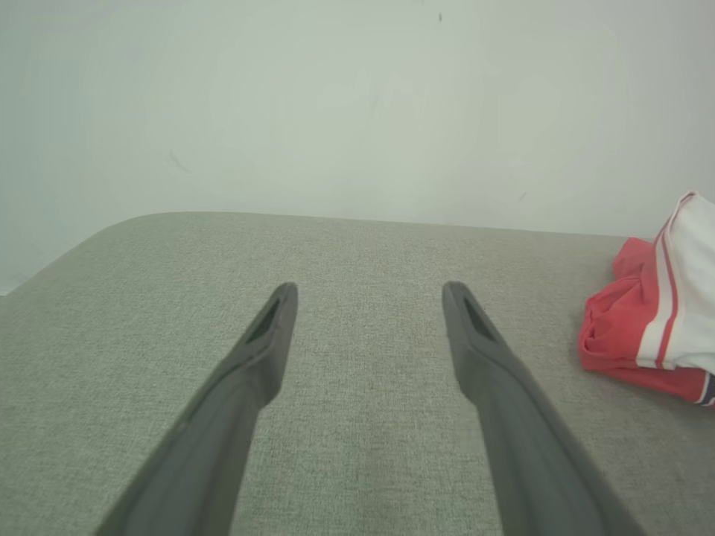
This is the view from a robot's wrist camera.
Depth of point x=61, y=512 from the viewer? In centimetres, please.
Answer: Somewhere near 15.8 centimetres.
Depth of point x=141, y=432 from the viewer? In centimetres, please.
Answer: 19.4 centimetres or so.
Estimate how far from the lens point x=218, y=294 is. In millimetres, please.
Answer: That's 297 millimetres.
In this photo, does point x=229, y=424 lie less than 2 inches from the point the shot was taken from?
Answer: No.
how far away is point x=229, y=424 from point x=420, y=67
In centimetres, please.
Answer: Straight line: 58.8 centimetres.
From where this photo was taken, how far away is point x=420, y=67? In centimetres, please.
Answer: Around 54.0 centimetres.
